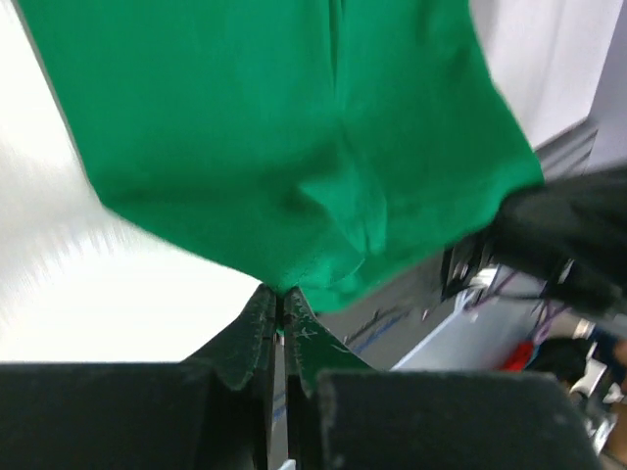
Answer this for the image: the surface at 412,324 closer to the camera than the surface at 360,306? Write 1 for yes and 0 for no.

0

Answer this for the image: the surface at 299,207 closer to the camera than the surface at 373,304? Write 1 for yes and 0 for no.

1

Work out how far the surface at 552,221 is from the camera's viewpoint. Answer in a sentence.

It's about 24.7 centimetres away.

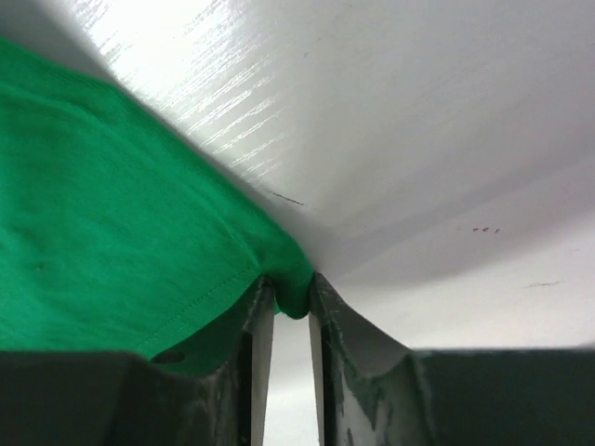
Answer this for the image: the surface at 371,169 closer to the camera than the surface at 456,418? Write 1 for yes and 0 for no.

0

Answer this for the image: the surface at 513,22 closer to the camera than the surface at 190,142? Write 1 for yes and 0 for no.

1

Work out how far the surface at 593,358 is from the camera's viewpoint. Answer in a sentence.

It's about 3.3 centimetres away.

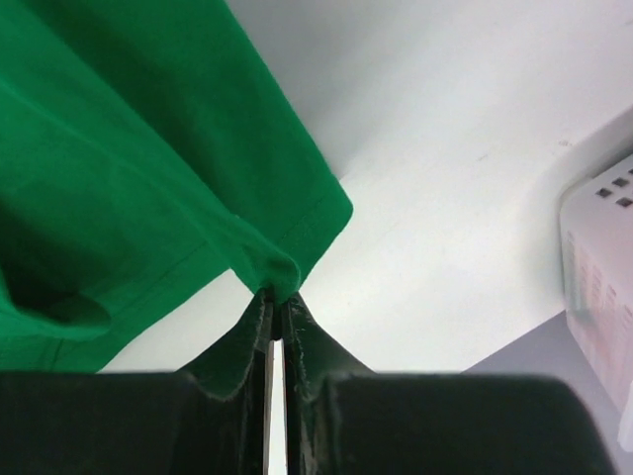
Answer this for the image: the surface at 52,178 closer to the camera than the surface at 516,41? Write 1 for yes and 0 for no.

1

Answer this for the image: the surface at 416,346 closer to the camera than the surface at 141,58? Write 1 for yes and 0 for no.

0

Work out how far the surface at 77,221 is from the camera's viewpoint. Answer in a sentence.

It's about 17.1 centimetres away.

